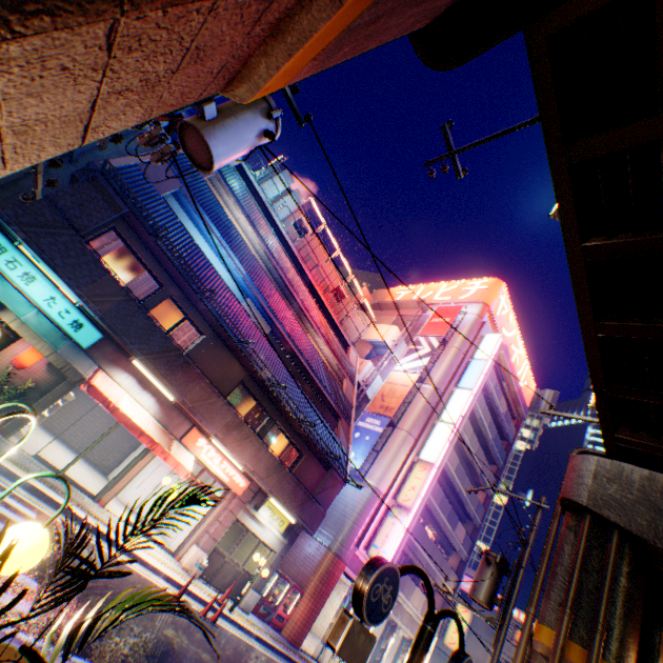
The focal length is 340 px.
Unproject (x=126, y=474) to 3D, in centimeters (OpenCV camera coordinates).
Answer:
(-776, 542, 1271)

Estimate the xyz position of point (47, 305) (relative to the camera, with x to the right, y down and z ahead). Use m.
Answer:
(-9.12, -0.82, 10.77)

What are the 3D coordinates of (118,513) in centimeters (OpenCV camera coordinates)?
(-840, 716, 1321)

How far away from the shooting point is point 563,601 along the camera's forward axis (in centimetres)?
726

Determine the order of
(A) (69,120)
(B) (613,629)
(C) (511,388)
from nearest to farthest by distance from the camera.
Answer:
(A) (69,120), (B) (613,629), (C) (511,388)

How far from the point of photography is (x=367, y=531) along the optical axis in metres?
20.6

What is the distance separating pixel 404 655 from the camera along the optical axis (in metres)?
24.1

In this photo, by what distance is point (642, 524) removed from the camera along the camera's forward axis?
7415 millimetres

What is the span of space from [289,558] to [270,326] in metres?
14.3

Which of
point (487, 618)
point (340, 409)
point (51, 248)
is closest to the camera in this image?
point (51, 248)

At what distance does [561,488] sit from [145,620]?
11044 millimetres

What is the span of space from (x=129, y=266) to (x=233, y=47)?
13414 mm

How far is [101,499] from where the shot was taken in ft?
39.9

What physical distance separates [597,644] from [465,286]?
104 ft

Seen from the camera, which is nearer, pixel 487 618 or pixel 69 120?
pixel 69 120

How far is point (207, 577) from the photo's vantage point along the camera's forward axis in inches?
572

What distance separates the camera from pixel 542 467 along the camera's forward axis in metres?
69.0

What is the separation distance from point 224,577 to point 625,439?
52.9 ft

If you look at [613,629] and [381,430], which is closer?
[613,629]

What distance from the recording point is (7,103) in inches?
43.9

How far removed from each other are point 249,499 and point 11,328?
12.0 metres

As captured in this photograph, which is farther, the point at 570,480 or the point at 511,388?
the point at 511,388

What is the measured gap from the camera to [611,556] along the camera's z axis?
24.5 ft
